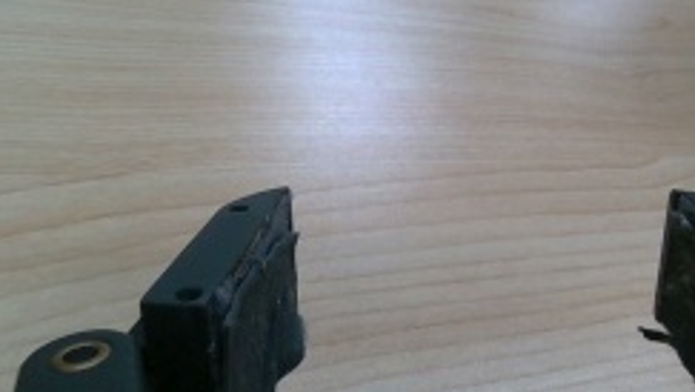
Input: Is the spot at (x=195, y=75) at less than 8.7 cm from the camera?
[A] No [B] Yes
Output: [A] No
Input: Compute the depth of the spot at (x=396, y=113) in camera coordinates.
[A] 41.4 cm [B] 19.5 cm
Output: [B] 19.5 cm
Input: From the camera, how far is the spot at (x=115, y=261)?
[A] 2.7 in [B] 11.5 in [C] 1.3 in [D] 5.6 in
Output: [D] 5.6 in
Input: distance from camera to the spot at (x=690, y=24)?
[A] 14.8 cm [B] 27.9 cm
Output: [B] 27.9 cm
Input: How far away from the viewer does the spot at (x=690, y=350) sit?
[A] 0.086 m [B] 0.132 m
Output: [A] 0.086 m
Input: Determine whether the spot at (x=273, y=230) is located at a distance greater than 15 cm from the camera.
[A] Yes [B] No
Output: [B] No
